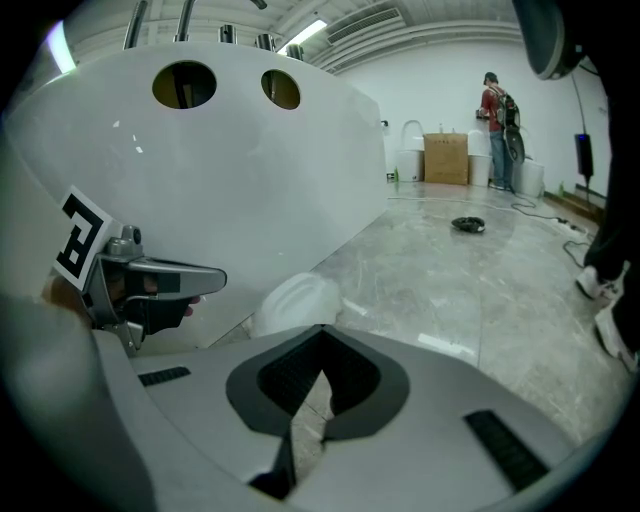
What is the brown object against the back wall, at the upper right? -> A cardboard box
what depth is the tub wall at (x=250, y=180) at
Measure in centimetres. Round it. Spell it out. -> Twenty-four centimetres
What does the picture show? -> A wide-angle view from a gripper beside a large glossy white tub-like object, with a person wearing a backpack standing near a cardboard box and white bins in the background.
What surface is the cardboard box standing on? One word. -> Floor
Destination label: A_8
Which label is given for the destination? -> A_8
